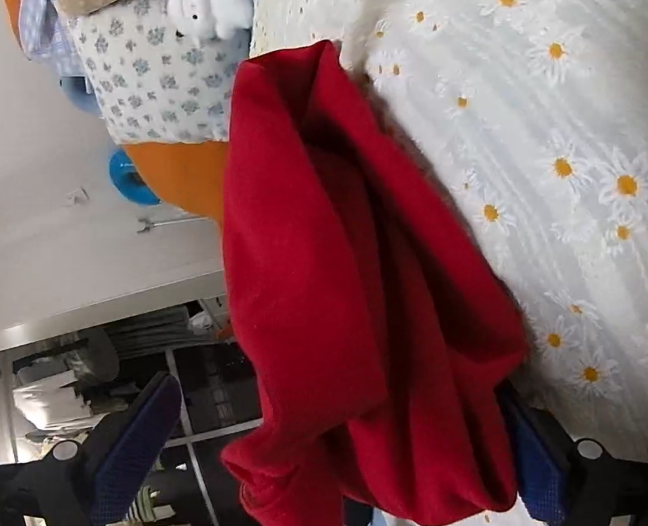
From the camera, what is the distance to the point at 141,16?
48.7 cm

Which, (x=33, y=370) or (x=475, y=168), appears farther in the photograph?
(x=33, y=370)

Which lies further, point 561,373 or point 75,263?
point 75,263

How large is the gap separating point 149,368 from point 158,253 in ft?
5.649

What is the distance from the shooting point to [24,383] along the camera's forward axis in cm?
169.3

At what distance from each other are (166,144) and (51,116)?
60.7 centimetres

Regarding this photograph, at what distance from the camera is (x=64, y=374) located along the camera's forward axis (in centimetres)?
173.8

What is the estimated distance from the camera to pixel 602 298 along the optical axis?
66mm

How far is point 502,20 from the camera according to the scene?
6.7cm

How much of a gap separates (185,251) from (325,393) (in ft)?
5.399

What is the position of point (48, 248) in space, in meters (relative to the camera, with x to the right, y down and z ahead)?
(-1.379, -0.077, 1.451)

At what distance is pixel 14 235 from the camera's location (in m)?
1.385

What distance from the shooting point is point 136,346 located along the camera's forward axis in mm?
2774

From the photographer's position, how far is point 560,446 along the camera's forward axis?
0.067 meters

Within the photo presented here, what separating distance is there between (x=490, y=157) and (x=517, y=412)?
0.235 ft

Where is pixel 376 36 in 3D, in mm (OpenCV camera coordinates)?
(21, -92, 128)

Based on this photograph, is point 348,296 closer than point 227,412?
Yes
